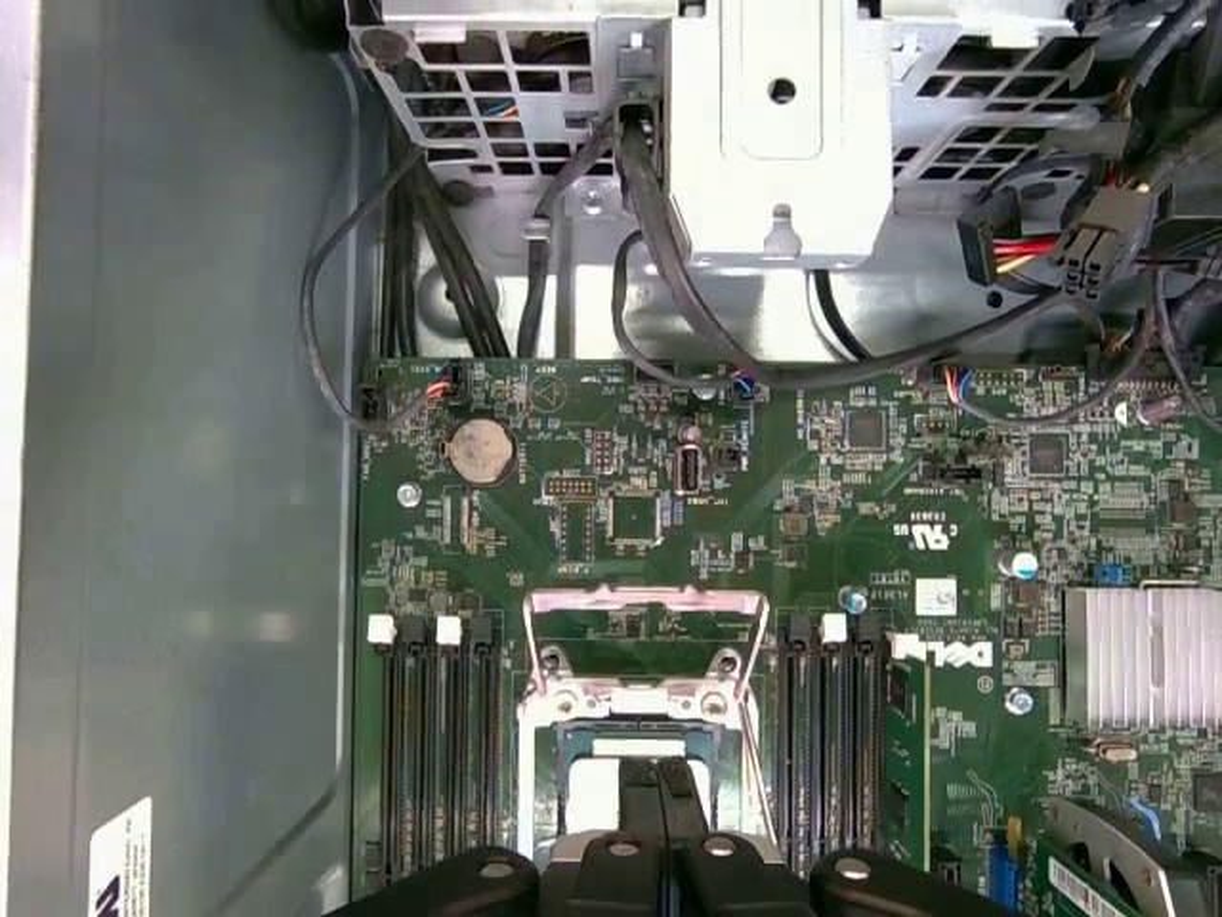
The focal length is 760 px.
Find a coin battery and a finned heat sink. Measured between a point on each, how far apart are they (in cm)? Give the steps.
Coin battery: pixel (478, 449), depth ≈ 23.8 cm
Finned heat sink: pixel (1142, 658), depth ≈ 22.9 cm
Offset across the image ≈ 21.4 cm
Depth offset = 23.8 − 22.9 = 0.9 cm
Total distance = √(offset across the image² + depth offset²) = √(21.4² + 0.9²) = 21.4 cm
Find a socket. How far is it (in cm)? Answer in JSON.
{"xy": [640, 711], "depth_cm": 23.4}
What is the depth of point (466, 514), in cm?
24.3
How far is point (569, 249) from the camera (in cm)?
26.0
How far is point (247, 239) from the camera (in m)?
0.175
